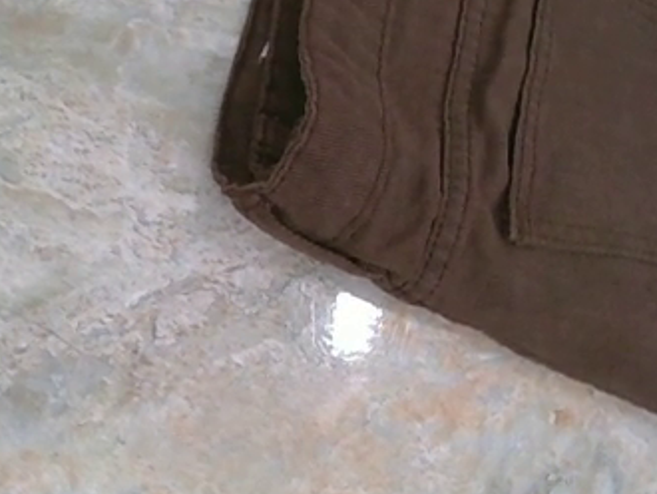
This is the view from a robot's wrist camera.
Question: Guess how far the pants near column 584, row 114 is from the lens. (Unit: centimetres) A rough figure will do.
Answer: Roughly 31 cm.

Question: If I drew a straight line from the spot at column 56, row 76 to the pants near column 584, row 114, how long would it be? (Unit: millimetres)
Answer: My estimate is 199 mm.

